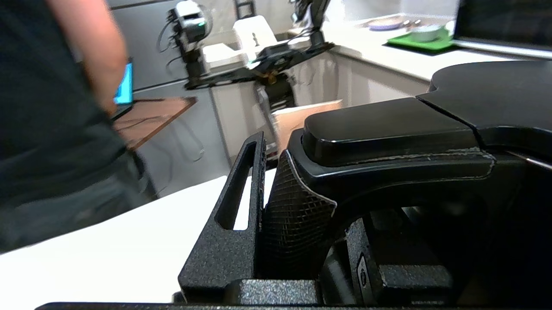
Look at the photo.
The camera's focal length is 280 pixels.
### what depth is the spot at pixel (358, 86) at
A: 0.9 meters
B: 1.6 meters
B

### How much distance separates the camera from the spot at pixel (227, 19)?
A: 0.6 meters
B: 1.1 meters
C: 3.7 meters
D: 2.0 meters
D

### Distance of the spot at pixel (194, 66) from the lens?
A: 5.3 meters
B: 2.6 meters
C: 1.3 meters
C

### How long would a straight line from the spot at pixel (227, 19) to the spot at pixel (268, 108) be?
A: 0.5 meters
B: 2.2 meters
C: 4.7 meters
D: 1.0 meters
D

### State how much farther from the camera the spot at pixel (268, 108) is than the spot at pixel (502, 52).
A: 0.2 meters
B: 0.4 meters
B

